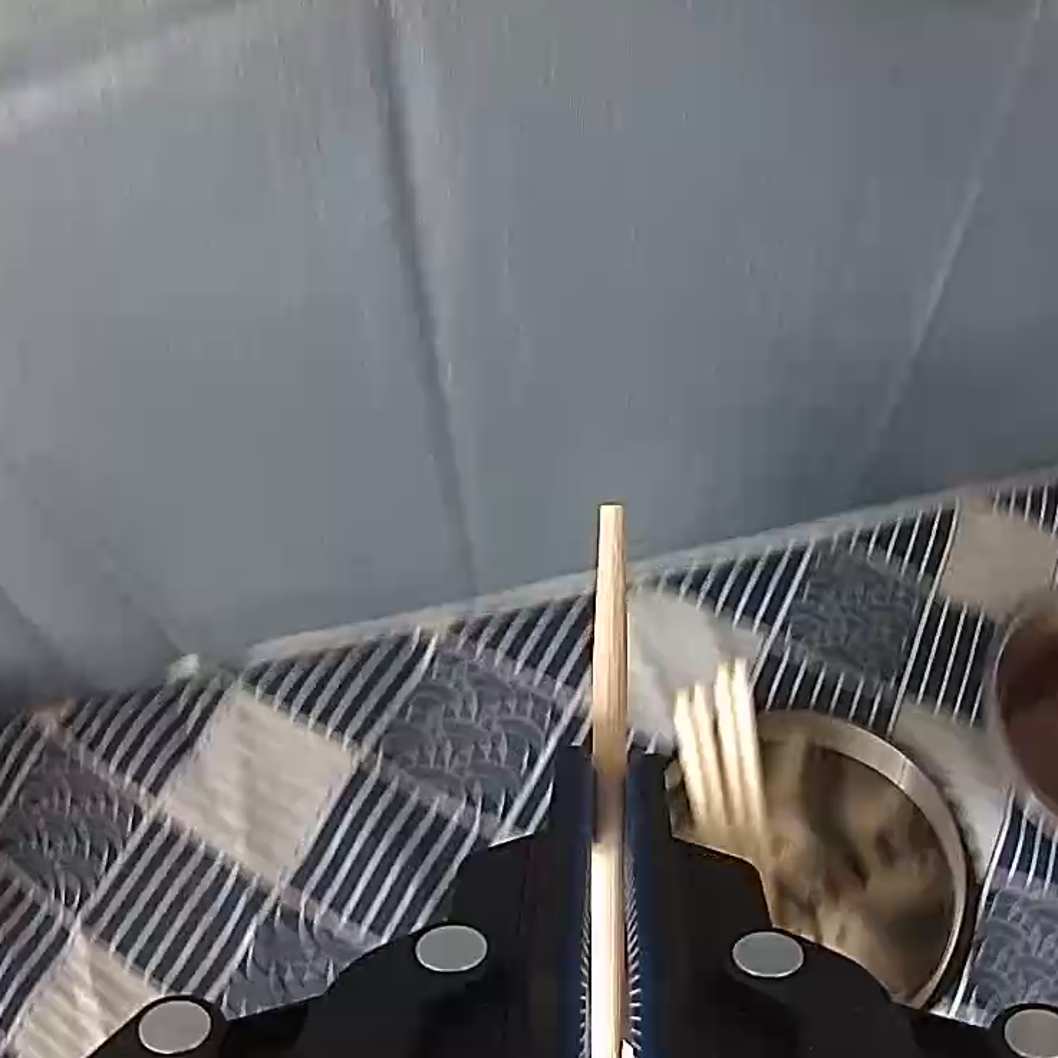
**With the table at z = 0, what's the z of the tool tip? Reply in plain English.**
The tips are 258 millimeters up.

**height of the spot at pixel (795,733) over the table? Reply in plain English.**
Its height is 153 millimeters.

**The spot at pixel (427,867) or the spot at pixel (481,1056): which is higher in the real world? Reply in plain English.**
It's the spot at pixel (481,1056).

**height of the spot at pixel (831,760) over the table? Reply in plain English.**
It's 146 millimeters up.

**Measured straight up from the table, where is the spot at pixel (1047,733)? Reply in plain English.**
Its height is 16 millimeters.

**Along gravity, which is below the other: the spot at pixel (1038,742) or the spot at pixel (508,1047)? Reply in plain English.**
The spot at pixel (1038,742) is lower.

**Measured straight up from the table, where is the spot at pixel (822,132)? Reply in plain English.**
Its height is 254 millimeters.

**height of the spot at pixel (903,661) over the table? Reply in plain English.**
Its height is 0 millimeters.

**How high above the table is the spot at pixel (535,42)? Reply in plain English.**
Its height is 289 millimeters.

